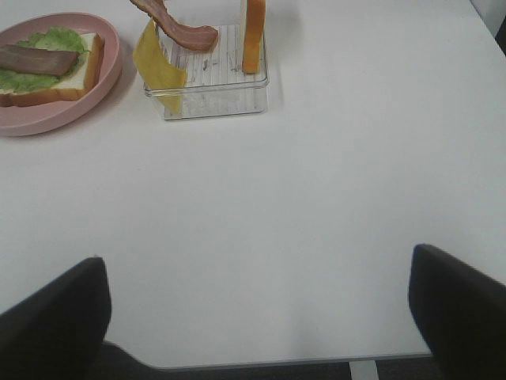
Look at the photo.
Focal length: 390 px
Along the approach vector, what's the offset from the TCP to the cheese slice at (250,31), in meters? approximately 0.364 meters
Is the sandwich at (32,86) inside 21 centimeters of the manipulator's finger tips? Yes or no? no
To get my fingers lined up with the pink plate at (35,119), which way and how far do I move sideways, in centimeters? left by 24.3 centimeters
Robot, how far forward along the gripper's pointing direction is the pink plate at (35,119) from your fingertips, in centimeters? approximately 35.9 centimeters
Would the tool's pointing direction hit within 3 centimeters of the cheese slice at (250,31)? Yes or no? no
